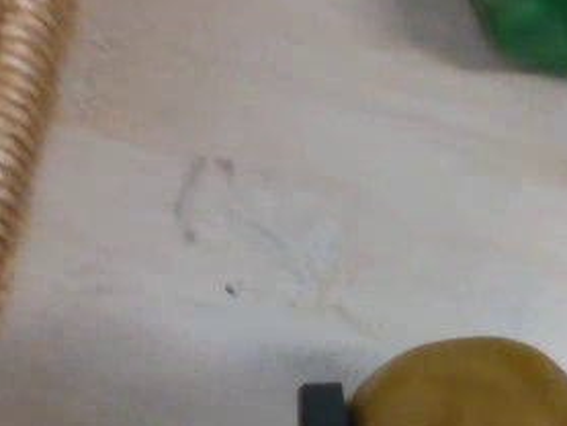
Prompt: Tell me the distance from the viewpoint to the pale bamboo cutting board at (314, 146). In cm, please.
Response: I'd say 28.4 centimetres.

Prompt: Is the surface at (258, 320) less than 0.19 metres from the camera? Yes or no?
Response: no

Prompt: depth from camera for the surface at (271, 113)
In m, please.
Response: The depth is 0.287 metres.

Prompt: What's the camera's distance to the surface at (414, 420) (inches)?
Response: Estimated at 6.9 inches.

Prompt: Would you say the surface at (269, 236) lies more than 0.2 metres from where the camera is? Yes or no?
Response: yes

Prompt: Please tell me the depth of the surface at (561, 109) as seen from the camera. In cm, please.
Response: It's about 27.9 centimetres away.

